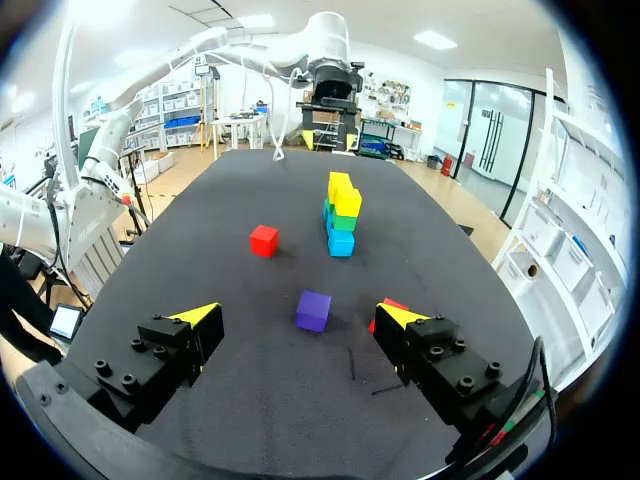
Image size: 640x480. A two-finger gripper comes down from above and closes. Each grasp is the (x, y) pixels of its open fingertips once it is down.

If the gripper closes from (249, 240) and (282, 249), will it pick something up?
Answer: Yes

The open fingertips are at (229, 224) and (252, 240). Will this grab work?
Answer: No

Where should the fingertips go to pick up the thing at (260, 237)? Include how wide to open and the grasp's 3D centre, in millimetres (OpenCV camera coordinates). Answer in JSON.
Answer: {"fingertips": [[240, 241], [289, 251]], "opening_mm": 75, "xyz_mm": [-60, 19, 296]}

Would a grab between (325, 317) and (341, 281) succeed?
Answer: No

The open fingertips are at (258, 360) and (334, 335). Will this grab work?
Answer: No

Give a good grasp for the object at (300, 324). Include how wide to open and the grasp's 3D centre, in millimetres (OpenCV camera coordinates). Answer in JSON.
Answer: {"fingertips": [[288, 310], [336, 321]], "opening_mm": 52, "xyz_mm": [6, 86, 209]}

